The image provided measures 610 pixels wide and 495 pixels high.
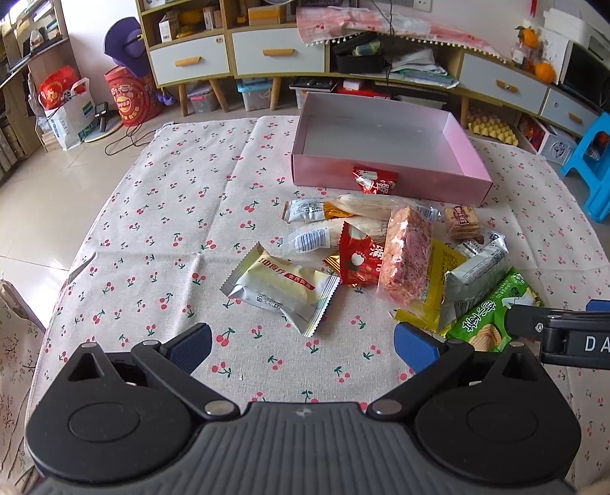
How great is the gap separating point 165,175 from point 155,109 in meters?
1.204

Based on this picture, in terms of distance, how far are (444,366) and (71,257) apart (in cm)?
110.1

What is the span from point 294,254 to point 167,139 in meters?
0.346

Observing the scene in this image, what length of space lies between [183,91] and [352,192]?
119.5 centimetres

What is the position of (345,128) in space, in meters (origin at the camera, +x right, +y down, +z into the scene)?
(0.070, -0.210, 0.420)

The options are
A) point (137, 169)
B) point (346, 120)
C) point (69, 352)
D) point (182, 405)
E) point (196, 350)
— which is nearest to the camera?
point (182, 405)

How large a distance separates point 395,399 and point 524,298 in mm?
222

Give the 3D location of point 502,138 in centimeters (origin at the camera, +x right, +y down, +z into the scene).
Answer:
(96.3, -57.9, 102.0)

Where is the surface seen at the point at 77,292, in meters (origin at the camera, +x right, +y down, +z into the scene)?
(-0.269, 0.040, 0.259)

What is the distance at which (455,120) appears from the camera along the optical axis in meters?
0.379

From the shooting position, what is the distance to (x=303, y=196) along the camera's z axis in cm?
32.9

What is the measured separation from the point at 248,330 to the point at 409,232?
0.156m

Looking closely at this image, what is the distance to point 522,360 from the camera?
7.1 centimetres

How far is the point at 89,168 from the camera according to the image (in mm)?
1053

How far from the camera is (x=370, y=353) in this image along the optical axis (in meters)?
0.218

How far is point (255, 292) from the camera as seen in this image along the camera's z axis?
232 mm

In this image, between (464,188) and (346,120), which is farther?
(346,120)

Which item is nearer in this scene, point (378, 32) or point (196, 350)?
point (196, 350)

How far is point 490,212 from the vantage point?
0.318 metres

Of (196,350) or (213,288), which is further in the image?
(213,288)

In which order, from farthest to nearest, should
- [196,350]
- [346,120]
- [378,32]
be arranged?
1. [378,32]
2. [346,120]
3. [196,350]

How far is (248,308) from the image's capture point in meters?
0.248

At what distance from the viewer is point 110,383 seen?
0.059m
